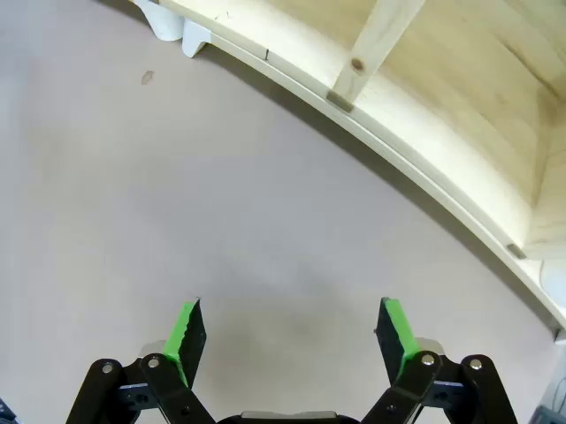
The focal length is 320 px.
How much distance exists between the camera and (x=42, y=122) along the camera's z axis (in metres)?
0.24

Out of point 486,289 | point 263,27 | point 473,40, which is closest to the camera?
point 263,27

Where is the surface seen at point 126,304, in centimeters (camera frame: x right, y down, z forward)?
(-12.8, 6.9, 23.3)

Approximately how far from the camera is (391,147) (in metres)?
0.22

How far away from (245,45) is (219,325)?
0.712ft

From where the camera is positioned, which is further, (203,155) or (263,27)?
(203,155)

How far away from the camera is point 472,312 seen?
0.27 m

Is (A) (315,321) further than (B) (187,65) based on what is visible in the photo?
No

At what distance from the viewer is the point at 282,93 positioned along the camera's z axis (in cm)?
27.7

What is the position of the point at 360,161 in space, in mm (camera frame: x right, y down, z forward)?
(68, -52, 276)

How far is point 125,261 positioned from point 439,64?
0.30 meters

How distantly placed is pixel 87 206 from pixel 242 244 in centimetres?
14.1

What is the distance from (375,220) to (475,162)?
9.9cm

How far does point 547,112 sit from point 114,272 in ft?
1.44

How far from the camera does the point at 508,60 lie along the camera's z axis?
0.23 metres

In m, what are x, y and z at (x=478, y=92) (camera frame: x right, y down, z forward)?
(0.167, -0.109, 0.223)

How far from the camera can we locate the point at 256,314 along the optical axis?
245mm

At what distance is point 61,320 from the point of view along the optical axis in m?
0.22

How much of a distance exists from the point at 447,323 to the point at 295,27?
0.29 meters

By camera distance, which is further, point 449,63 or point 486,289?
point 486,289

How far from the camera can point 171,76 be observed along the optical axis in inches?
10.51

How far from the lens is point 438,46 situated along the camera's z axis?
22.5 cm

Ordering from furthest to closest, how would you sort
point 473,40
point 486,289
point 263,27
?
1. point 486,289
2. point 473,40
3. point 263,27
